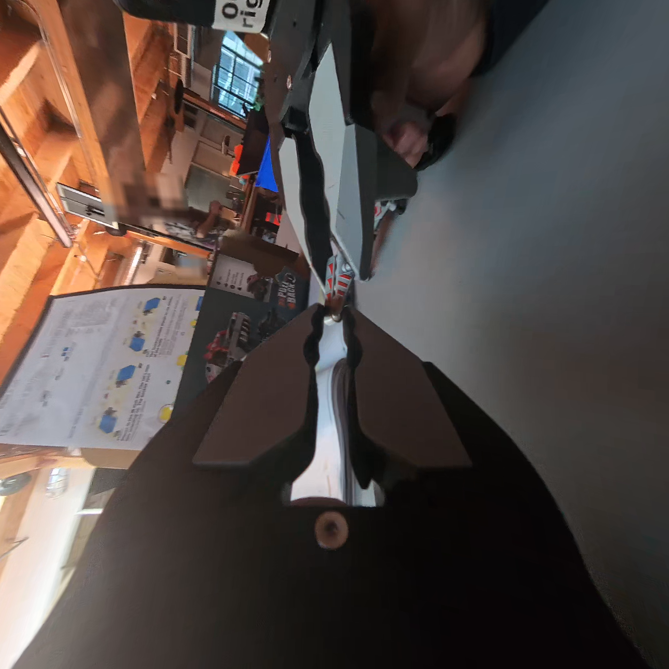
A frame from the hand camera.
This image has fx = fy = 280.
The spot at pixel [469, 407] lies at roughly 7.9 cm from the camera.
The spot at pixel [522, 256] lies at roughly 13.5 cm from the camera.
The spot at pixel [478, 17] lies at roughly 15.6 cm from the camera.
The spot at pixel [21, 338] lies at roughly 415.0 cm from the camera.
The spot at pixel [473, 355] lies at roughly 14.7 cm from the camera.
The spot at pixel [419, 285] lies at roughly 19.9 cm from the camera.
